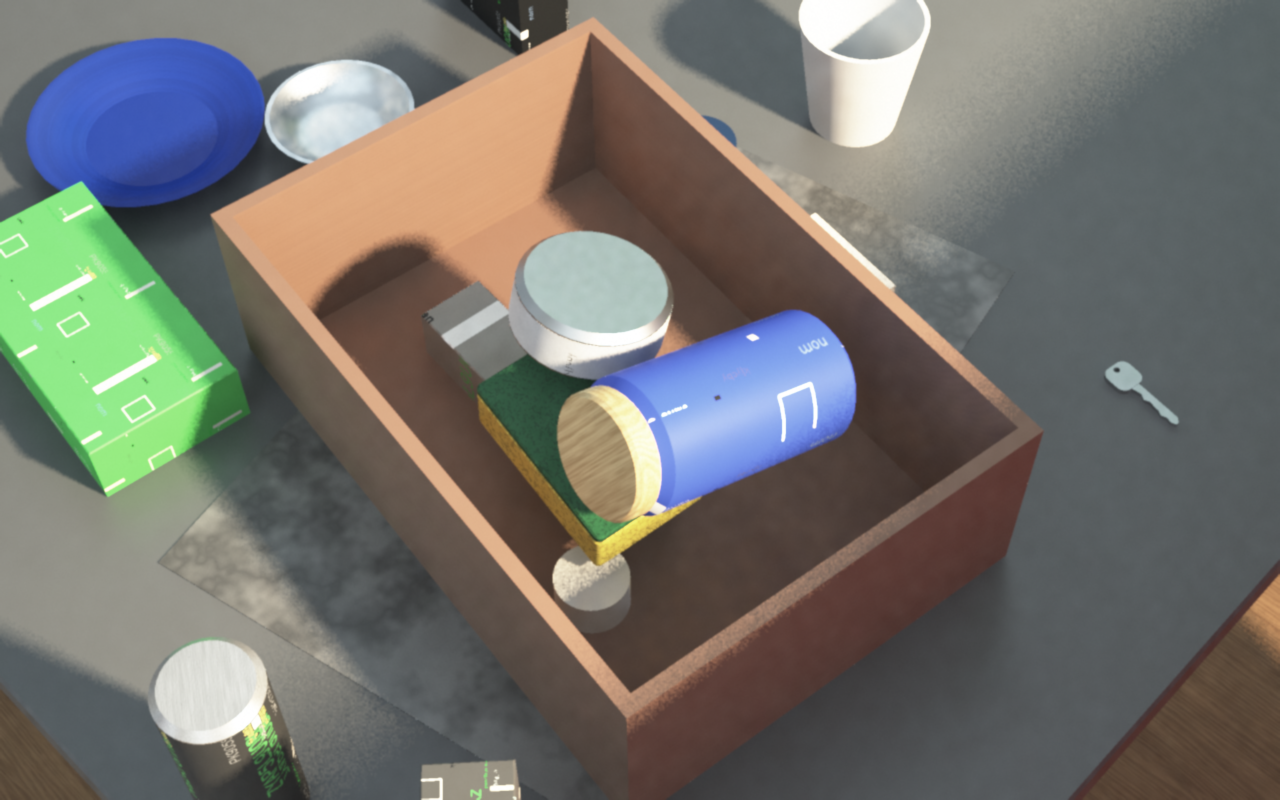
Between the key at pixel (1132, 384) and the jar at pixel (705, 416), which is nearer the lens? jar
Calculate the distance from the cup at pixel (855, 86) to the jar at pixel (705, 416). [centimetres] 34.3
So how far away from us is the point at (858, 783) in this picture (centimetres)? 92.1
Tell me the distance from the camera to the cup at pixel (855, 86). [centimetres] 112.8
